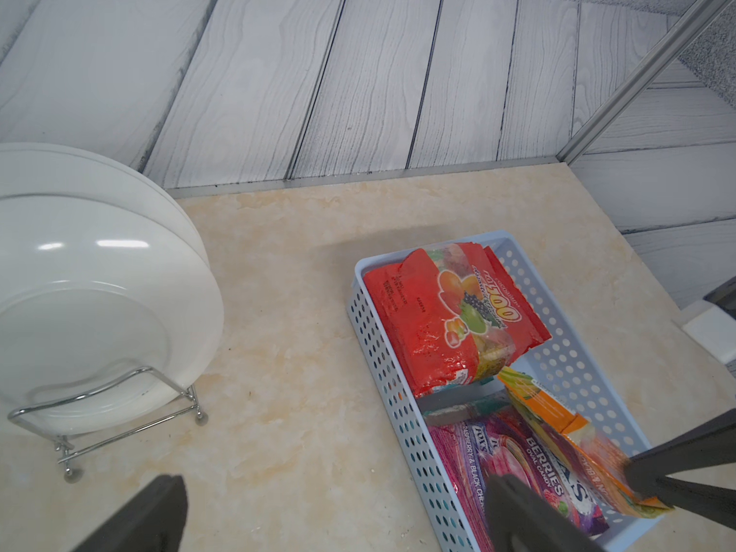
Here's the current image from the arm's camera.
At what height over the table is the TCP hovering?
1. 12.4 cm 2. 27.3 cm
2. 27.3 cm
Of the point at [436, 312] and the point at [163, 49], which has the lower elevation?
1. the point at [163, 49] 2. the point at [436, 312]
2. the point at [436, 312]
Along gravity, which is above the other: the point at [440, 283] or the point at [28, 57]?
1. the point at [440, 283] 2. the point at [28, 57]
2. the point at [28, 57]
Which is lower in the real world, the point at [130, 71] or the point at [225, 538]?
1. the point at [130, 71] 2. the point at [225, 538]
2. the point at [225, 538]
